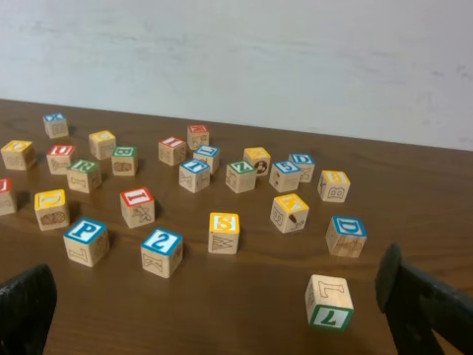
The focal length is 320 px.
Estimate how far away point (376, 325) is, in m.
0.27
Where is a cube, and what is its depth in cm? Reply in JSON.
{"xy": [327, 296], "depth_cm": 25.8}
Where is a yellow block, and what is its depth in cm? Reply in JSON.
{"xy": [49, 198], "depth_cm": 34.0}
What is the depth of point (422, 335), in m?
0.08
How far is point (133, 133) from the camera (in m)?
0.56
